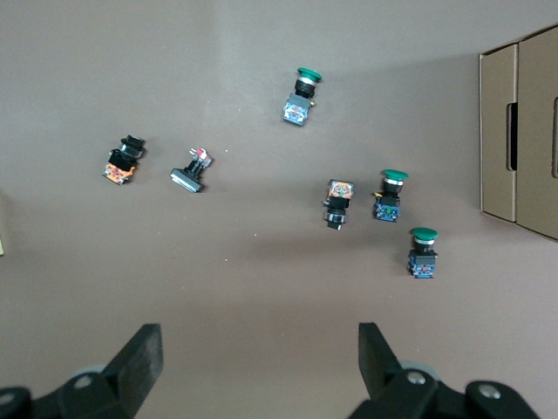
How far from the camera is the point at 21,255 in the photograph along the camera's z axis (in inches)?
23.03

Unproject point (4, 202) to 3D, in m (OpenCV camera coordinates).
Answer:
(-0.468, -0.015, 0.565)

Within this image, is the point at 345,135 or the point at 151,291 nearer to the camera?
the point at 345,135

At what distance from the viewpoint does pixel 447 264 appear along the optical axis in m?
0.565

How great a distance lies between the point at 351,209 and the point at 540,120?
26.8 cm

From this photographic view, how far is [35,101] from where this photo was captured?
52.8 cm

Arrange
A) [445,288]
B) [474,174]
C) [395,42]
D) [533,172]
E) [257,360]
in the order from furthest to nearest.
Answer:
[257,360] → [445,288] → [474,174] → [395,42] → [533,172]

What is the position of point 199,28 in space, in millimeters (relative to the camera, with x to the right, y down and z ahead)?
(-122, -272, 499)

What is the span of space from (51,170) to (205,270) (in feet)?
0.991

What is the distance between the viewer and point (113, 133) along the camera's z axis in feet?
1.757

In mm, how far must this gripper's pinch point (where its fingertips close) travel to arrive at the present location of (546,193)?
404

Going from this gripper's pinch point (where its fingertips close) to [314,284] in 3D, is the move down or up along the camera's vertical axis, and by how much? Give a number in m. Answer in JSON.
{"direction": "down", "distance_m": 0.066}

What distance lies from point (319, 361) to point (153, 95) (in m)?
0.536

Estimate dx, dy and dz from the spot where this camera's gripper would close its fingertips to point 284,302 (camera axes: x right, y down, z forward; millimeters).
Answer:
(17, 100, 426)

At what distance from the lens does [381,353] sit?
0.120 meters

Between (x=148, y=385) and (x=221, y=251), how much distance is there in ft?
1.439

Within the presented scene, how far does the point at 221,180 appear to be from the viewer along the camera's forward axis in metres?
0.547

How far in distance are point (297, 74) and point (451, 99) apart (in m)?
0.237

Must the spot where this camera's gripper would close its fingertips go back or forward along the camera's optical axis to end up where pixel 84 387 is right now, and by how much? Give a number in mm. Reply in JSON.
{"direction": "back", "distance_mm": 60}

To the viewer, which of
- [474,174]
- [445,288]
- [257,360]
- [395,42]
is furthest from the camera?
[257,360]

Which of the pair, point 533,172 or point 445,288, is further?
point 445,288

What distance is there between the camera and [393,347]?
0.602 m

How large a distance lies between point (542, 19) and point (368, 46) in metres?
0.250

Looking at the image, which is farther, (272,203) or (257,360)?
(257,360)

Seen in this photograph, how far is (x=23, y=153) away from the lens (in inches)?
21.52

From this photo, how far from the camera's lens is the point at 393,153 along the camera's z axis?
1.738 ft

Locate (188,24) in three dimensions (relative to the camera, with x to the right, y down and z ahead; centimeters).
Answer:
(-13.8, -27.8, 49.8)
